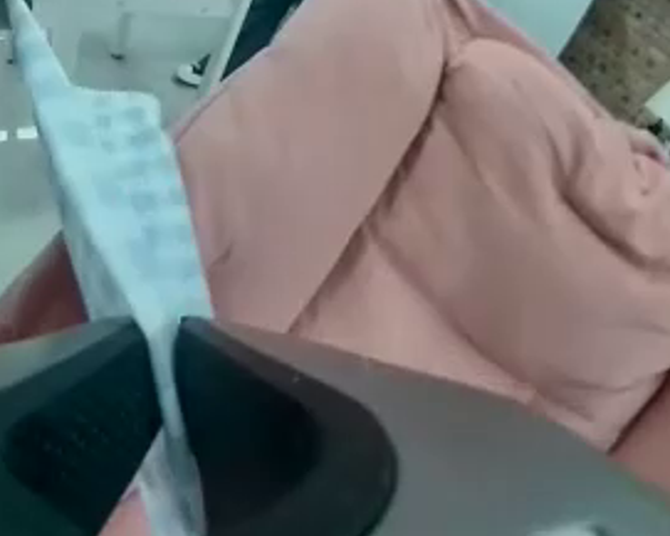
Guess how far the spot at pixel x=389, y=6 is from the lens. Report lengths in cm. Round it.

24 cm

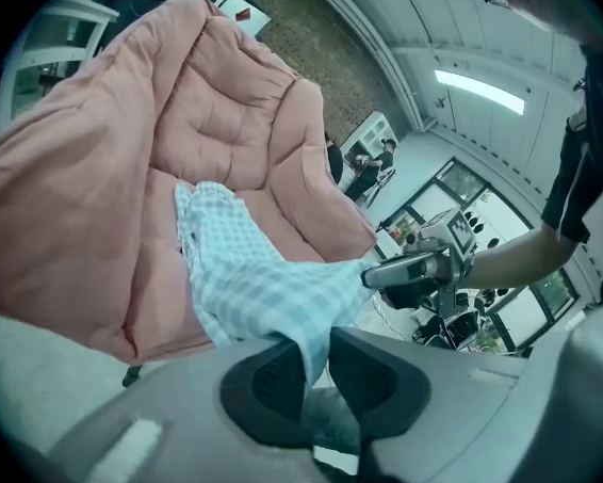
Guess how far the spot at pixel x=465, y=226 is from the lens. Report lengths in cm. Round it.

17 cm

